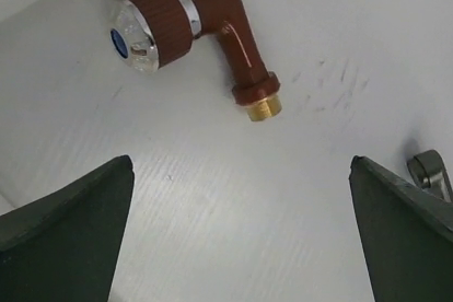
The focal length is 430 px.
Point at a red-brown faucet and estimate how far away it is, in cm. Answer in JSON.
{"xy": [161, 21], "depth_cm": 19.9}
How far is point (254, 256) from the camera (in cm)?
28.0
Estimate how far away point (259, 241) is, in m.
0.281
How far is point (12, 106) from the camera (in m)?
0.208
